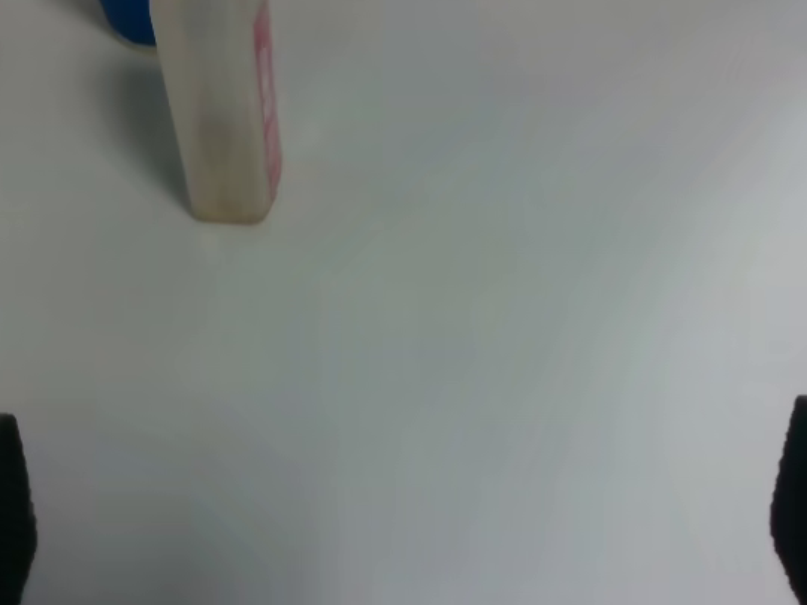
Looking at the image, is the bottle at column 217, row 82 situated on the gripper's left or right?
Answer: Left
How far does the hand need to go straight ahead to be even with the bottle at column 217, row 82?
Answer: Approximately 26.2 cm
